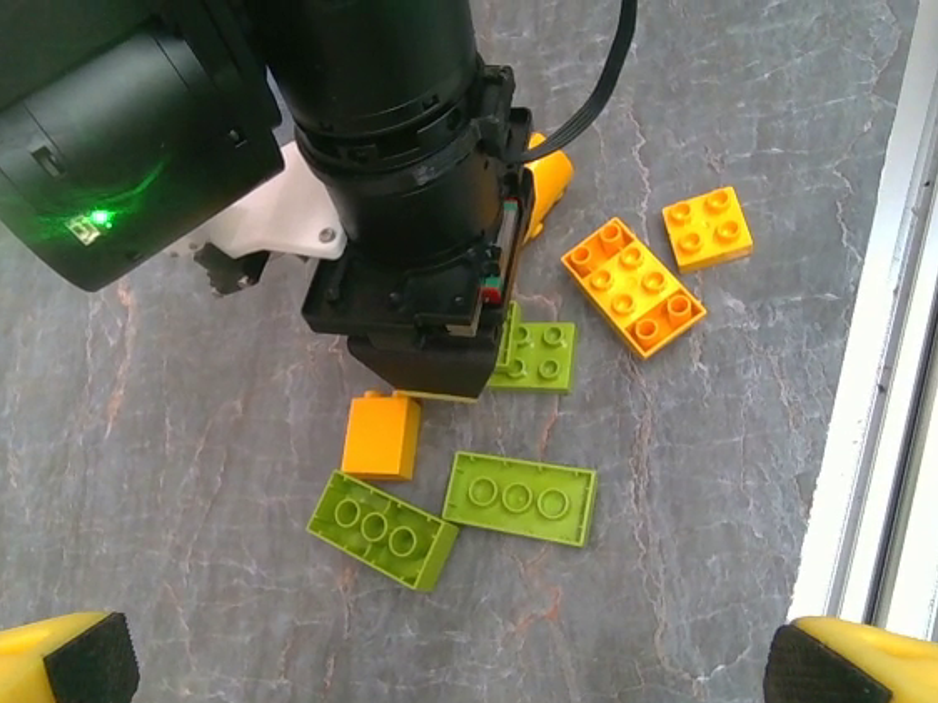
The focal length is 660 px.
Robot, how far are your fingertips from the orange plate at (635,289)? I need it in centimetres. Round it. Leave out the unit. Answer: 22
